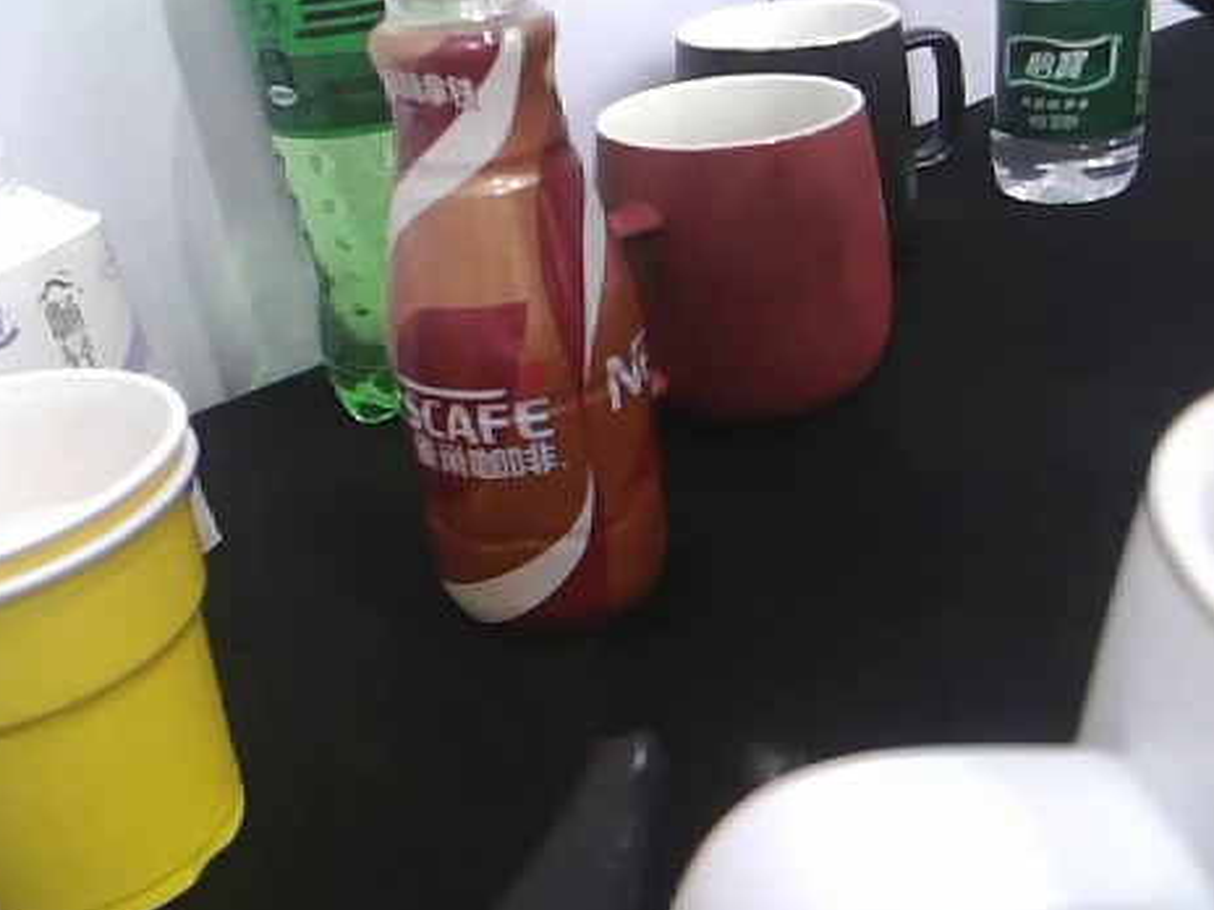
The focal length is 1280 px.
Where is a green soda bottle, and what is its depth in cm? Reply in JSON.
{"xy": [328, 145], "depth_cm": 35.1}
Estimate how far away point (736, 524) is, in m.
0.324
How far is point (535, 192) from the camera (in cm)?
25.6
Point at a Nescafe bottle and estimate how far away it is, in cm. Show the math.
Location: (521, 325)
Edge pixels: (390, 281), (588, 243)
Apparent size = sqrt((588 - 390)^2 + (281 - 243)^2) = 202 px
True size ≈ 4.2 cm
Distance from the camera = focal length * true size / apparent size = 1280 * 4.2 / 202 = 26.6 cm
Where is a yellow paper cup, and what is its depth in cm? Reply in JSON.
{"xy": [27, 655], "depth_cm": 19.8}
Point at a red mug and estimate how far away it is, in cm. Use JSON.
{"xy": [752, 231], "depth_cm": 34.6}
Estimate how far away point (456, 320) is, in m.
0.260
